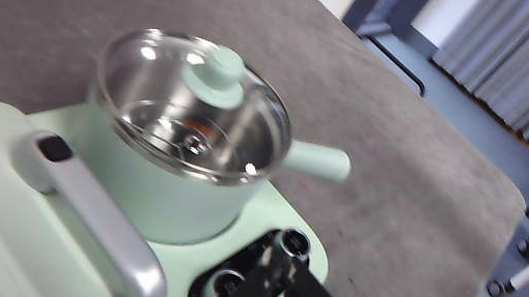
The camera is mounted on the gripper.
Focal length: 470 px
**Question:** Please report the left/right offset of the lid from the gripper. Give it in centimeters.
**Answer:** left 7.2

**Question:** By how much should the gripper move forward to bring its tips level with the lid (centimeters)? Number only.
**Answer:** 23.2

